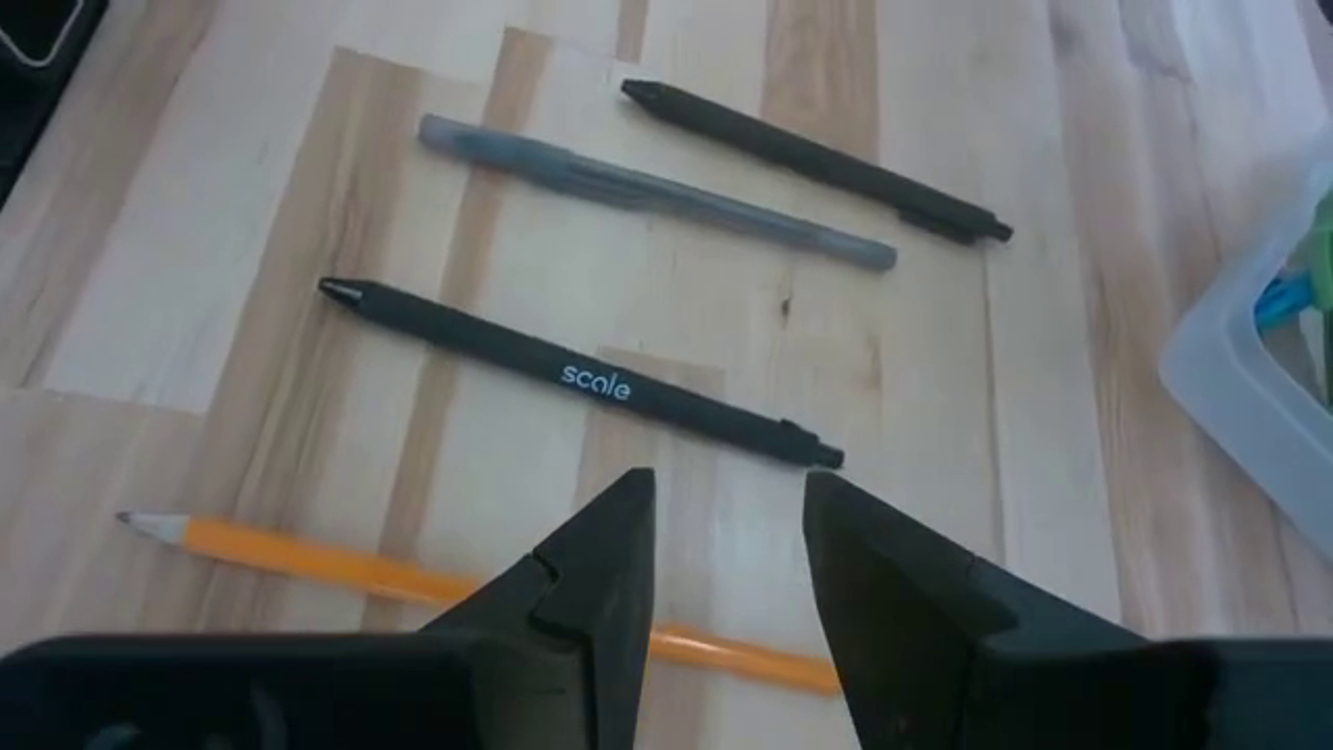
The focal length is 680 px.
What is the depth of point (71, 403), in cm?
14.7
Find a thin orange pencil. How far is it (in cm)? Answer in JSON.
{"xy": [211, 538], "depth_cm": 14.3}
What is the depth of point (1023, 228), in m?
0.25
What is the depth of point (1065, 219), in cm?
26.0
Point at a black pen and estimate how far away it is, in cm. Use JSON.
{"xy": [413, 315], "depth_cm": 16.8}
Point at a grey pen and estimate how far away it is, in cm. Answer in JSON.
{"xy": [548, 165], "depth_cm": 19.5}
